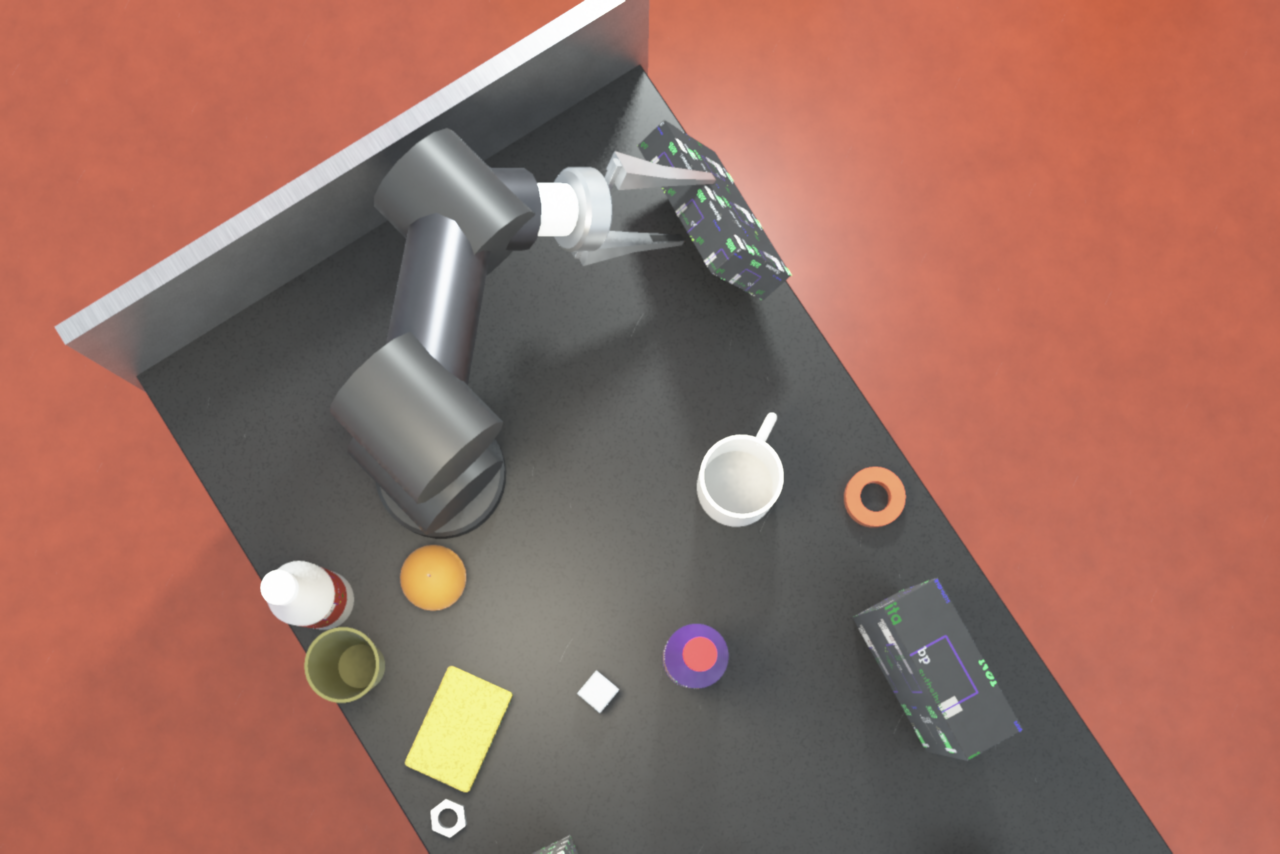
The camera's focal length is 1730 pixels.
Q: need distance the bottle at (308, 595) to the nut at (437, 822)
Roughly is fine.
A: 1 foot
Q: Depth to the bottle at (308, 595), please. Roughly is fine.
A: 5 feet
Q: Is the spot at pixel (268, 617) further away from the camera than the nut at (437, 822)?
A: yes
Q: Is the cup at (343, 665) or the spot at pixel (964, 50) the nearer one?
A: the cup at (343, 665)
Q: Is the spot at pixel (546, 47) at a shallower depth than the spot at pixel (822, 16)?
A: yes
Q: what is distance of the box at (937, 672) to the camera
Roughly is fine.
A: 5 feet
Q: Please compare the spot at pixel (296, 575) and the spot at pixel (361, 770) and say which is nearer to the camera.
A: the spot at pixel (296, 575)
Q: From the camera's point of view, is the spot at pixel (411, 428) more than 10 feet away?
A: no
